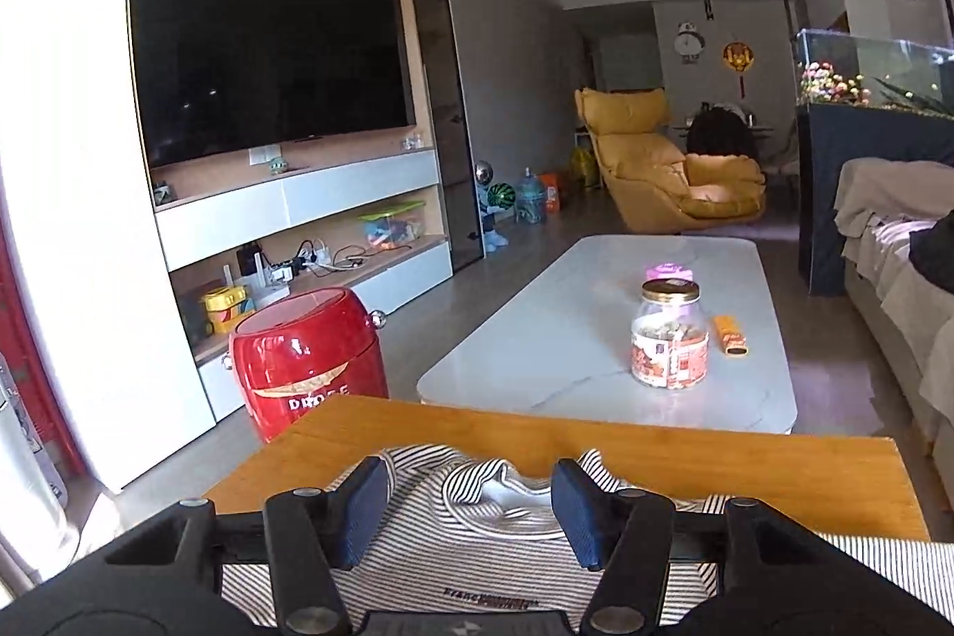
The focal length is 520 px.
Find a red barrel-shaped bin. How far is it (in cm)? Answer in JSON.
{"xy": [307, 362], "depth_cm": 77.4}
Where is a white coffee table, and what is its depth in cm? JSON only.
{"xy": [597, 321], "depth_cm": 100.0}
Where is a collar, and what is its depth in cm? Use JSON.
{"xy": [498, 493], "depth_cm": 35.3}
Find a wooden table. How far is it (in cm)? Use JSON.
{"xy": [700, 467], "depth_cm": 37.3}
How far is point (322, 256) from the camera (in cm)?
245.3
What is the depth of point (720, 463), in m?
0.371
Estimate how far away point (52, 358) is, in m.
1.159
